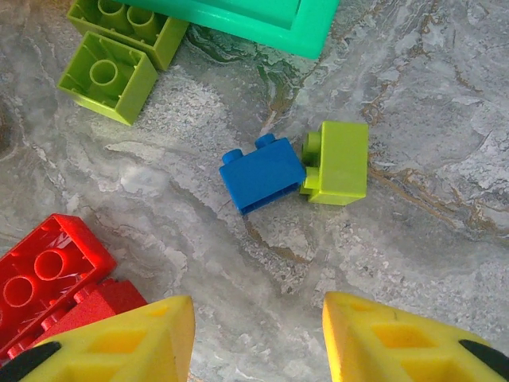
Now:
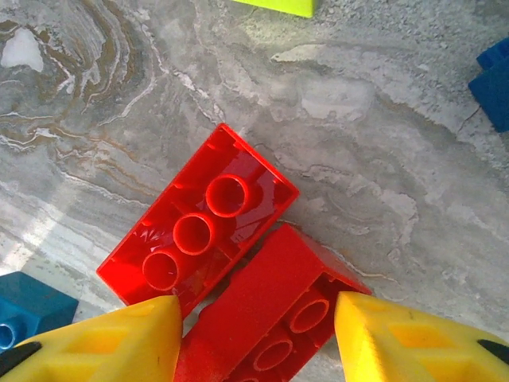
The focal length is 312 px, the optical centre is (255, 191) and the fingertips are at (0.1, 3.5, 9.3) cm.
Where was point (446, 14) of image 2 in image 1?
[219, 136]
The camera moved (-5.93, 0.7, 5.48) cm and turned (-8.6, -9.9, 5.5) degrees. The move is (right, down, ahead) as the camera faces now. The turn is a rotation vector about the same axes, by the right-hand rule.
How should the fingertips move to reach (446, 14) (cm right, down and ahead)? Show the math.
Same point in image 1: (219, 136)
Lens distortion: small
With the camera's turn undone = (219, 136) rotated by (8.6, 9.9, -5.5) degrees = (265, 88)
Disparity in x = 265 - 446 = -181 px
Pixels from centre = 265 - 255 = 10 px
Depth = (focal length * move right - pixels from centre * move ahead) / disparity = (312 * (-5.93) - 10 * 5.48) / (-181) = (-1850.16 - 54.8) / (-181) = -1904.96 / (-181) = 10.5 cm
Right of the camera = (x - centre x) * depth / focal length = (446 - 255) * 10.5 / 312 = 6.4 cm
Down from the camera = (y - centre y) * depth / focal length = (14 - 191) * 10.5 / 312 = -6.0 cm
From the fingertips = (right, down, depth) - fingertips = (6.4, -6.0, 10.5) - (0.1, 3.5, 9.3) = (6.3, -9.5, 1.2) cm
Between the fingers? no
